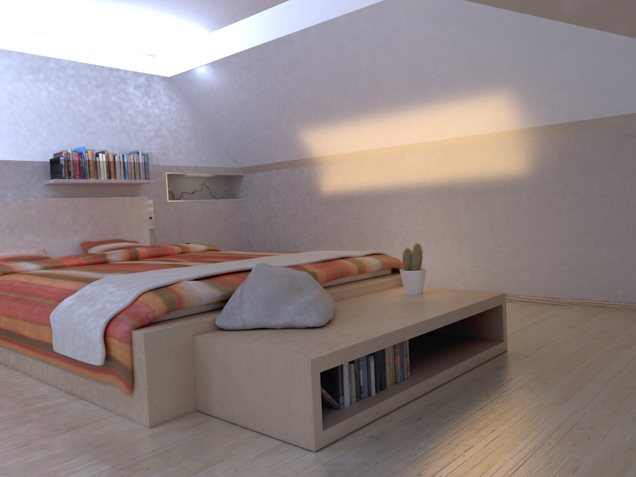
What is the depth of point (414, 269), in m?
2.915
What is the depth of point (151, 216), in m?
5.405
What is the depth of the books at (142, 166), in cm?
520.7
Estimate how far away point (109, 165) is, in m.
4.912
